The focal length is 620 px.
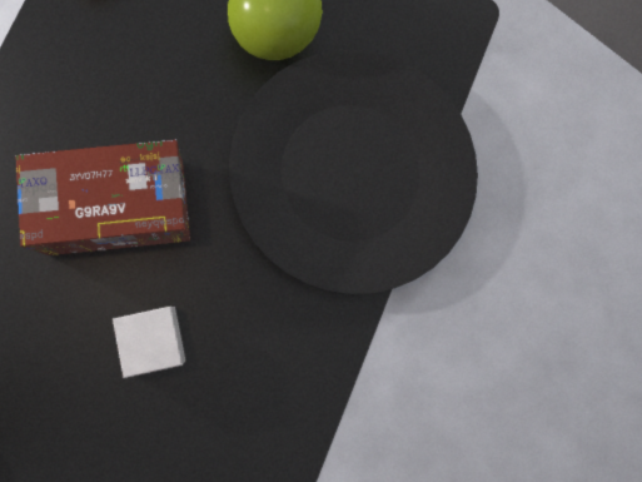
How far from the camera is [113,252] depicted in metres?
0.507

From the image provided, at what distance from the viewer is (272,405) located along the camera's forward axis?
0.513 metres

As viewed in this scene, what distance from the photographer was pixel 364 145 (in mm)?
547

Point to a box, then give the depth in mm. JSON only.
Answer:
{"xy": [101, 198], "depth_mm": 439}

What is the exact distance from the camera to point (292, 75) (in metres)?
0.531

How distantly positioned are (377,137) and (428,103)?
0.171ft

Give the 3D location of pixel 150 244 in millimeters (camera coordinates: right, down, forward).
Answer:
(-144, 3, 510)

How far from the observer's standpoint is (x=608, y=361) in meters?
0.562

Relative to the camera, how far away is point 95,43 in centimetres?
52.4

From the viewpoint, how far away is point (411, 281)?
0.524 metres

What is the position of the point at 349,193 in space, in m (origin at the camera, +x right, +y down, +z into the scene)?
(0.024, -0.041, 0.540)

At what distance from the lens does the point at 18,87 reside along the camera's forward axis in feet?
1.671
